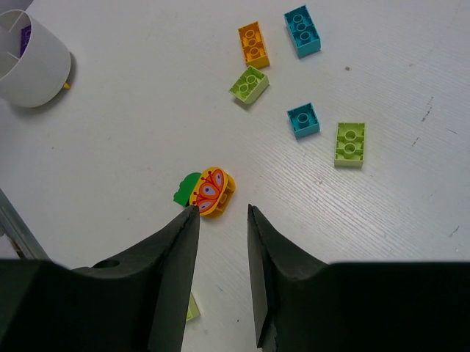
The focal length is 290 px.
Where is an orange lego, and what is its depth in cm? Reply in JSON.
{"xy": [252, 44], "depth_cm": 41.3}
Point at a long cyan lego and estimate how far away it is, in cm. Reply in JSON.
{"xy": [302, 31], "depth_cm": 38.5}
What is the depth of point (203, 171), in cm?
40.2
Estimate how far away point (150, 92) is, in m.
0.470
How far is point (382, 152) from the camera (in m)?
0.335
